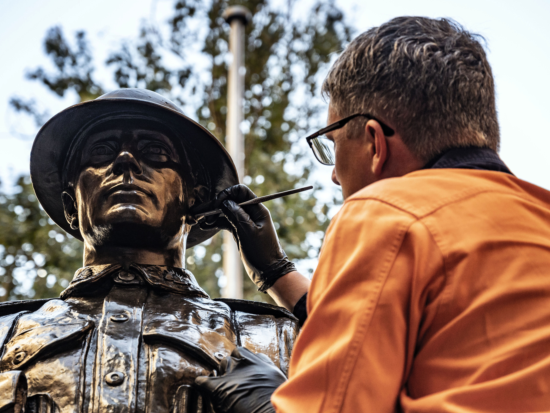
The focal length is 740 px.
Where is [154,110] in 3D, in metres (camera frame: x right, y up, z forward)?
(-0.55, 0.44, 3.39)

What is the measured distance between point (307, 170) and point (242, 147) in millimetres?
1589

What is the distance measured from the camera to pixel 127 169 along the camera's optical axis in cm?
328

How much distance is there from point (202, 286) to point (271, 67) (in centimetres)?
392

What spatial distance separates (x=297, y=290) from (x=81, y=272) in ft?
3.19

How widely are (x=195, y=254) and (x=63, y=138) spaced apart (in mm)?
6320

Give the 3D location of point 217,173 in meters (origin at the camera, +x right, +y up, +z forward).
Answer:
(-0.28, 0.16, 3.65)

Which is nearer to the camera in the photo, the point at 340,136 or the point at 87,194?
the point at 340,136

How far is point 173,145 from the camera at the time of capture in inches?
137

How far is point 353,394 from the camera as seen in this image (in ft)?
5.03

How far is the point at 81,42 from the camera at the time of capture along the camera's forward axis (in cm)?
1085

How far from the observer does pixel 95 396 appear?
2530 mm

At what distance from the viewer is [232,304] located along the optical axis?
10.7 feet

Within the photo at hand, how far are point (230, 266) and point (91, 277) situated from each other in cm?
465

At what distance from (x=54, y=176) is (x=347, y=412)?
259 centimetres

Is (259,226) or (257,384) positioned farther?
(259,226)

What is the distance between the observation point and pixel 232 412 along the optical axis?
7.79 ft

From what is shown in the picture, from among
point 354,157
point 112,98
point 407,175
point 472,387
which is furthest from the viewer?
point 112,98

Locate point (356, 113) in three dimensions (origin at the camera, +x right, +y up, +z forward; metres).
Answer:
(0.23, 0.26, 2.13)

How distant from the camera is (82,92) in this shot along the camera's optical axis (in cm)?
1053

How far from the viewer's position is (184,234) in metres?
3.49

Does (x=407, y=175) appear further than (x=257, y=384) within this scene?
No

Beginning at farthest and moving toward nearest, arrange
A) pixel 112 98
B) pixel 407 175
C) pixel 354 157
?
pixel 112 98 > pixel 354 157 > pixel 407 175
